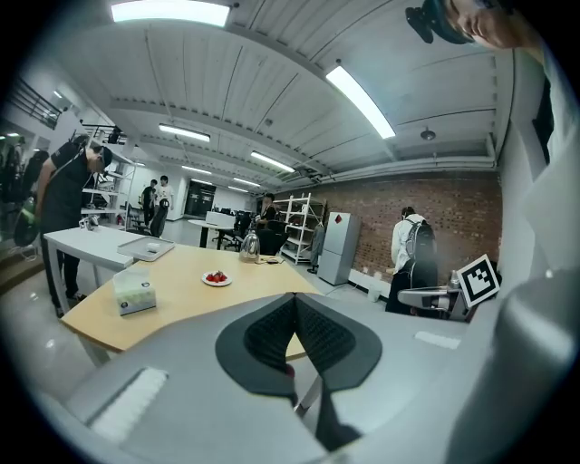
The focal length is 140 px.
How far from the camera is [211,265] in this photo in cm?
76.5

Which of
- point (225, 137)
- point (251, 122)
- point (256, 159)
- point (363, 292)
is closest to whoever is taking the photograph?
point (251, 122)

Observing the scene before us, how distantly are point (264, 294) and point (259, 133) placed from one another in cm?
312.4

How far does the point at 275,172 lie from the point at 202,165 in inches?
117.65

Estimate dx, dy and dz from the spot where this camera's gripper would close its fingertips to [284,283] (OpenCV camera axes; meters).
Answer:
(-0.054, 0.273, 0.655)

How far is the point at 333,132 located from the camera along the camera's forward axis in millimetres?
2141

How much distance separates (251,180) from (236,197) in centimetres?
90.6

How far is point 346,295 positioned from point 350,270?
735 mm

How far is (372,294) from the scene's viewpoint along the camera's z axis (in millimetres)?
2129

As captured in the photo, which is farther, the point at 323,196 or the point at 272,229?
the point at 323,196

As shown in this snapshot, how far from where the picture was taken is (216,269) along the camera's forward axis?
72.0cm

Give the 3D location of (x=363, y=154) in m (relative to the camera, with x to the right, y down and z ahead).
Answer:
(1.556, -1.588, 2.555)

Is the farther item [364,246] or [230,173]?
[230,173]

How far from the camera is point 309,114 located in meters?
1.816

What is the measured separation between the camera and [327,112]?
1.694 meters

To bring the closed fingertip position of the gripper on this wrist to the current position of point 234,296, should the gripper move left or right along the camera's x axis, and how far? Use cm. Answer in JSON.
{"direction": "left", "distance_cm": 25.3}

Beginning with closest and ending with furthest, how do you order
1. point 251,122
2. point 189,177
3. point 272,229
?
1. point 272,229
2. point 251,122
3. point 189,177

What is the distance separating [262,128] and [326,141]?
1.332m

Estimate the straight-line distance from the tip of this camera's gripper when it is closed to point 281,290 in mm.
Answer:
632

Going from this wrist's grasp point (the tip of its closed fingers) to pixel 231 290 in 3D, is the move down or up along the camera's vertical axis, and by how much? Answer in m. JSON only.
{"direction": "down", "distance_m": 0.234}

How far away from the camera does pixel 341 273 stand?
2.676 metres

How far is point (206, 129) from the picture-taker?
2.240 metres

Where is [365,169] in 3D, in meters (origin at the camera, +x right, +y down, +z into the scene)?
(1.522, -1.214, 2.499)

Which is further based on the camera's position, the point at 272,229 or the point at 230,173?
the point at 230,173

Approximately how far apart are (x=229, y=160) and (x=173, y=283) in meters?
4.484

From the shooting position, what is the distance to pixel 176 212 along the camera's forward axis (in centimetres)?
475.2

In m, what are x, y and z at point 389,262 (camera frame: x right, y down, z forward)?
(1.876, 0.673, 2.272)
